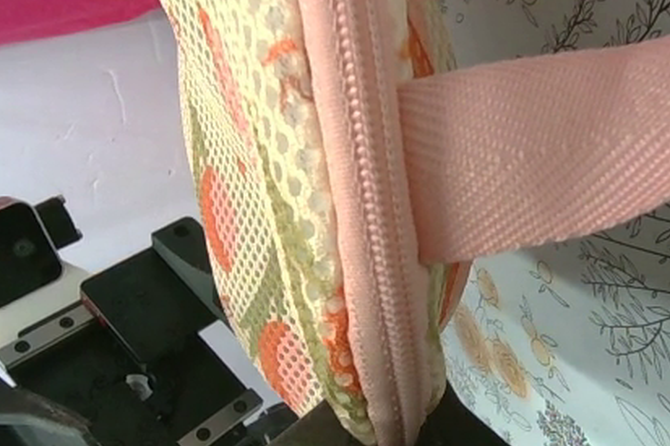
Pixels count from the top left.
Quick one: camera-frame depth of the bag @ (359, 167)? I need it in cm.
7.9cm.

